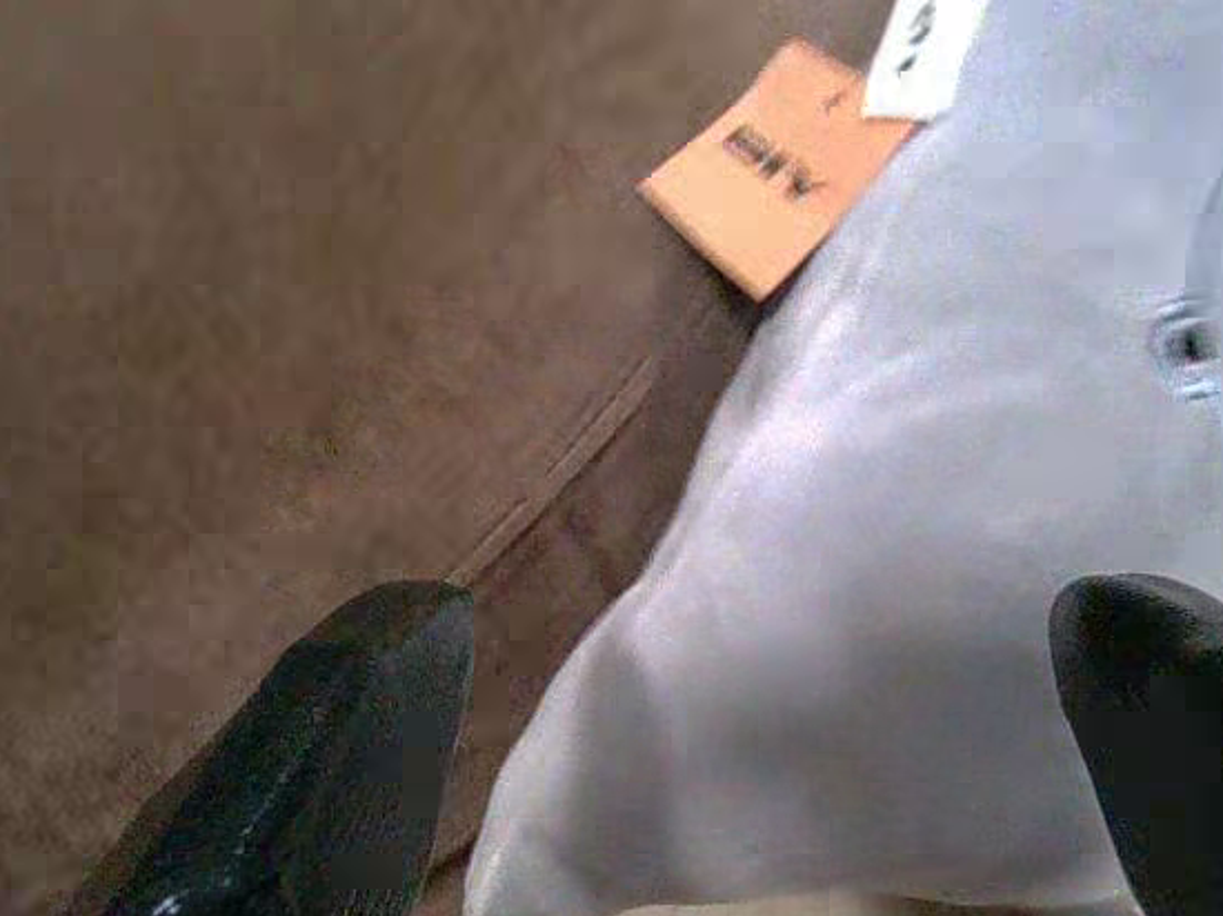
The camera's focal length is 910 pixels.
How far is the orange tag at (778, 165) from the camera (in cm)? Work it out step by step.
Physical size: about 4.8 cm
Edge pixels: (697, 247), (863, 81)
Size in the image = sqrt((863 - 697)^2 + (247 - 81)^2) = 235 px
Depth = focal length * physical size / size in the image = 910 * 4.8 / 235 = 18.6 cm
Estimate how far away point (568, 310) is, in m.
0.20
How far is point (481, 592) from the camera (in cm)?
20.7
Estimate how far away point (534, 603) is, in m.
0.21
